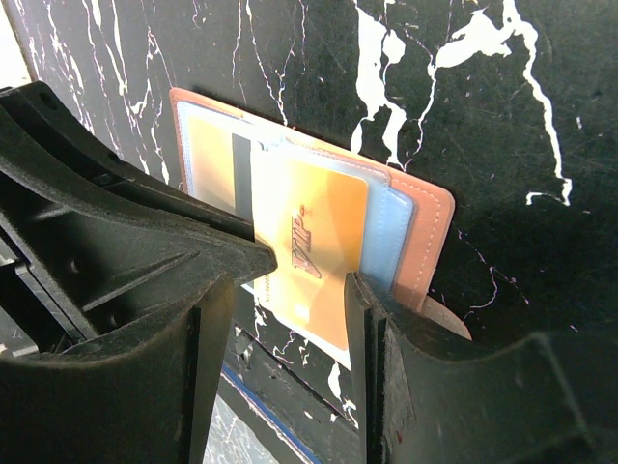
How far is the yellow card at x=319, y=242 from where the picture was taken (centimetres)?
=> 15.5 cm
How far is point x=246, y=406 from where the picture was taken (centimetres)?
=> 31.1 cm
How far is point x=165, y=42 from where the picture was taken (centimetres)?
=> 19.8 cm
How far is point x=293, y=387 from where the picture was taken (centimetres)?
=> 24.8 cm
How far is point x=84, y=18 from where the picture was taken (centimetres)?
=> 25.8 cm
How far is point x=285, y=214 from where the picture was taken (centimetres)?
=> 16.2 cm
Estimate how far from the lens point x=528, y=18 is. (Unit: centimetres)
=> 8.6 cm
